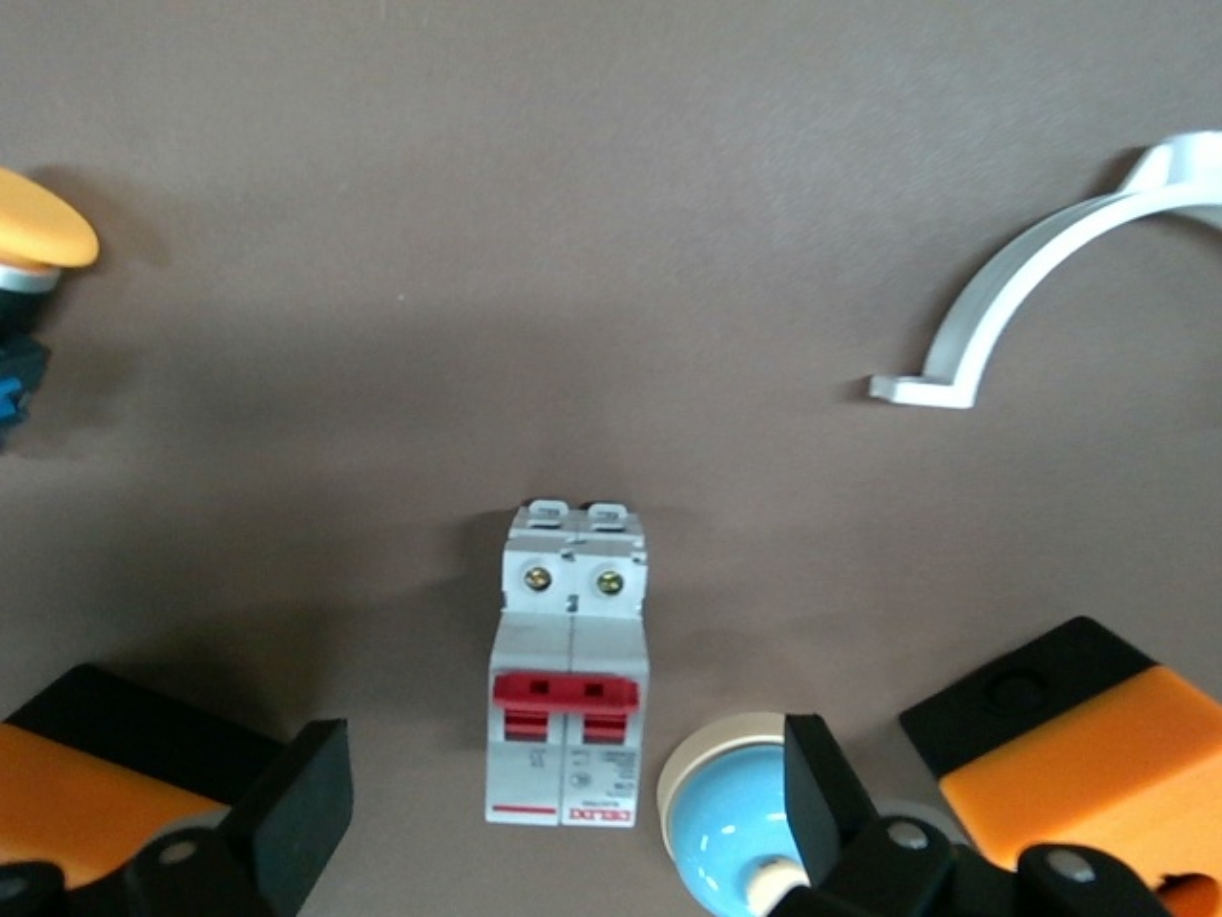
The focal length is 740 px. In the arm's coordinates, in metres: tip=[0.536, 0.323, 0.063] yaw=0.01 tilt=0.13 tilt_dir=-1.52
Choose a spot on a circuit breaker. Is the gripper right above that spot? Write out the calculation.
Circuit breaker: at (571, 690)
Going straight down, the gripper lands at: (567, 726)
Offset right in the picture ≈ 0.001 m
Offset up in the picture ≈ 0.011 m
Picture right, in the arm's axes = (cos(yaw), sin(yaw)) = (cos(0.01), sin(0.01)) = (1.000, 0.010)
Picture up, in the arm's axes = (-sin(yaw), cos(yaw)) = (-0.010, 1.000)
Move = offset right · picture right + offset up · picture up = 0.001 · (1.000, 0.010) + 0.011 · (-0.010, 1.000) = (0.001, 0.011) m
Goal = tip + move = (0.536, 0.323) + (0.001, 0.011) = (0.537, 0.334) m
Length of the move = √(0.001² + 0.011²) = 0.011 m
Lined up (within 0.02 m)? 0.011 < 0.02, so yes
